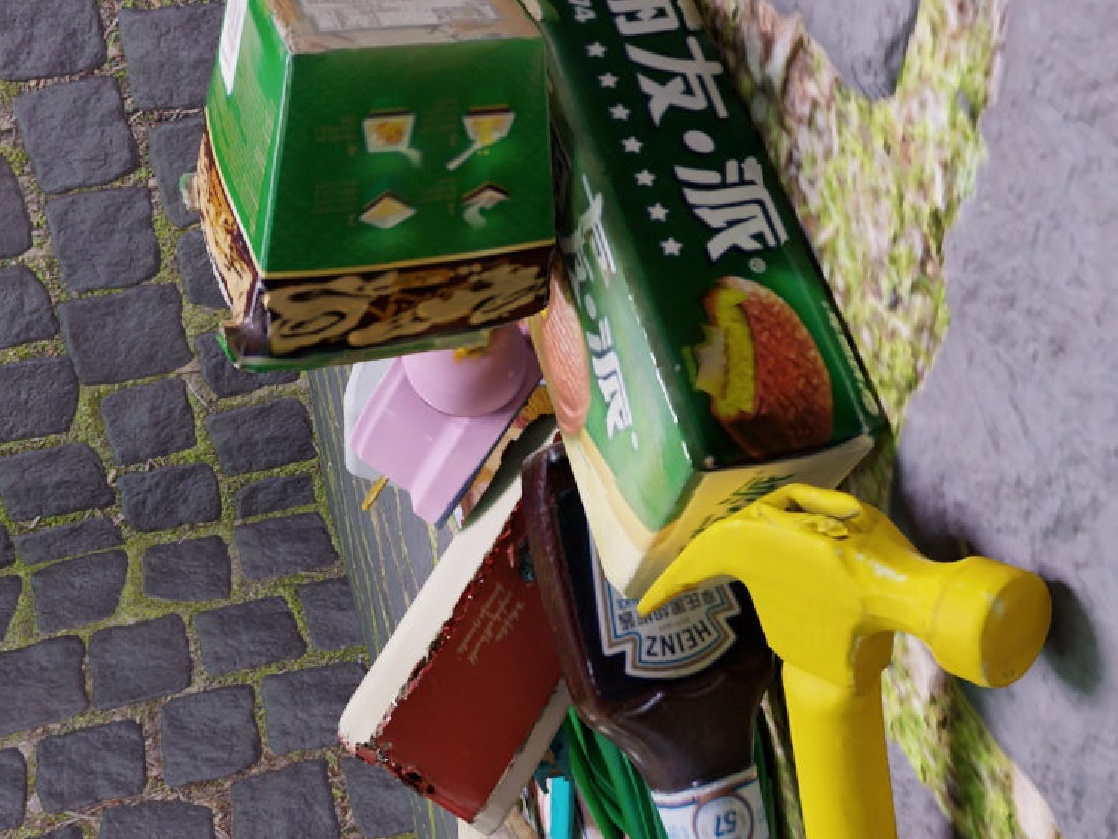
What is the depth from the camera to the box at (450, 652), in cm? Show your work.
Edges: (554, 418), (351, 754)
Actual size across the view ~ 16.6 cm
Size in the image = sqrt((554 - 351)**2 + (754 - 418)**2) = 393 px
Focal length ~ 1370 px
Distance = focal length * actual size / size in the image = 1370 * 16.6 / 393 = 57.9 cm
